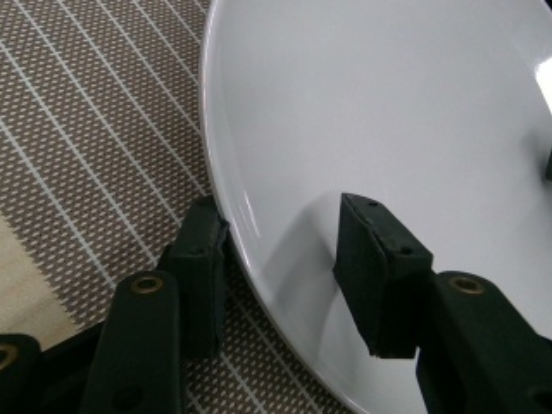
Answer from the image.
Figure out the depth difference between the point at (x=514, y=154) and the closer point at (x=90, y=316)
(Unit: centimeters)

About 7.8 cm

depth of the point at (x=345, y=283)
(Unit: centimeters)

About 9.1 cm

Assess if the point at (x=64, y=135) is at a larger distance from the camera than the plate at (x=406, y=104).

No

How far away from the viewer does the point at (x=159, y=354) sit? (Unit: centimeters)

About 5.2 cm

